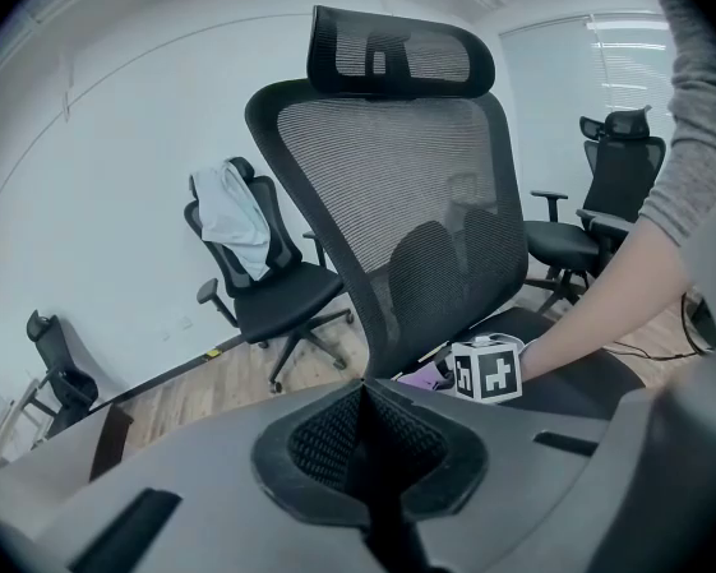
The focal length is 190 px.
<question>Distance of the pale garment @ 232,209 relative to the spot at 313,157?</question>
<answer>Approximately 34.5 inches</answer>
<question>Estimate how far from the lens the pale garment @ 232,209 is.</question>
<answer>Approximately 33.5 inches</answer>
<question>From the camera's point of view, which is nearer: the spot at 313,157 or the spot at 234,361?</question>
<answer>The spot at 313,157</answer>
